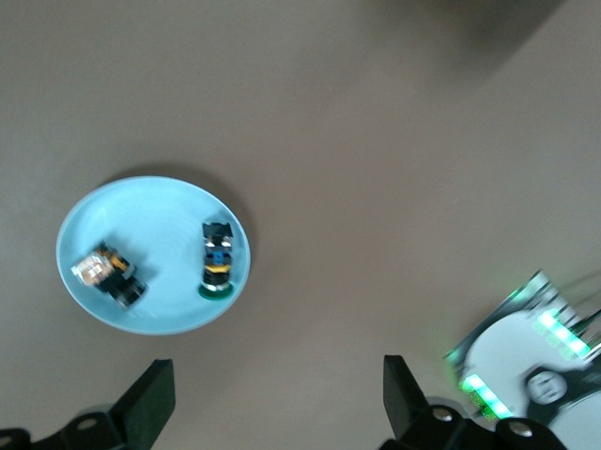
[request] Would the light blue plate make it through a 10 centimetres-wide passage?
[reply] No
[request] the depth at the toy figurine at column 105, row 271? A rough figure will do. Don't use digits.
[reply] Thirty-five centimetres
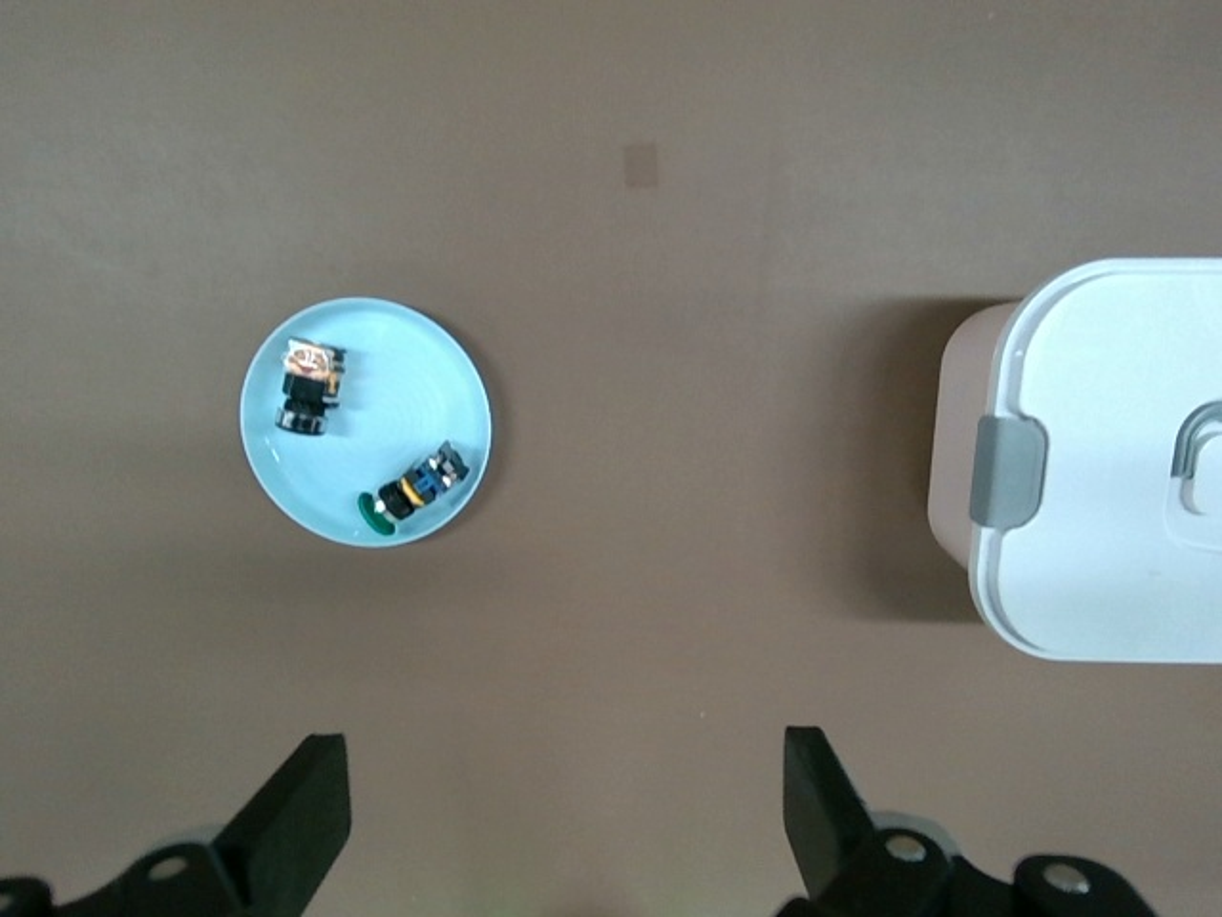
[request] the depth at the light blue plate? A rough figure will do. Don't use digits.
[reply] Fifty-six centimetres
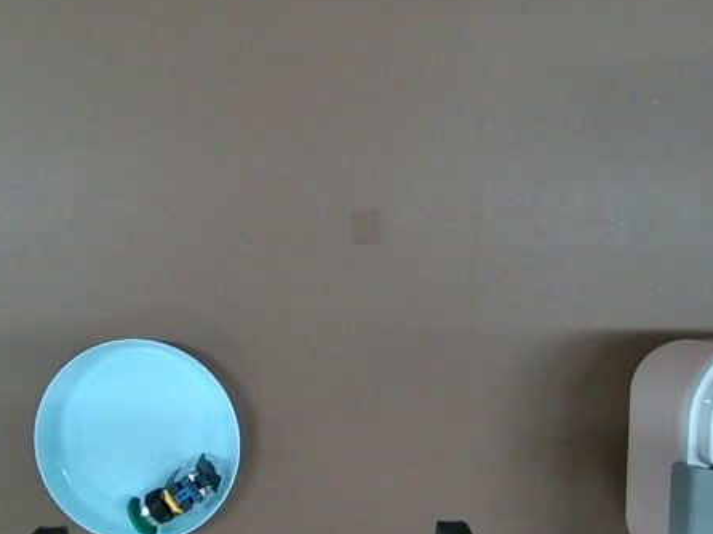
[request] the depth at the toy figurine? A rough figure will do. Don't use digits.
[reply] Fifty-three centimetres
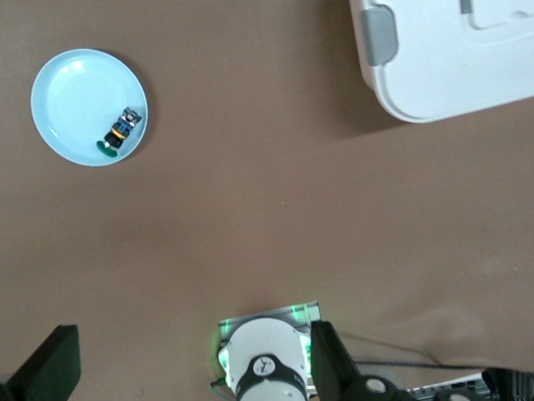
[request] the depth at the light blue plate? A rough figure will do. Don't use digits.
[reply] Sixty-three centimetres
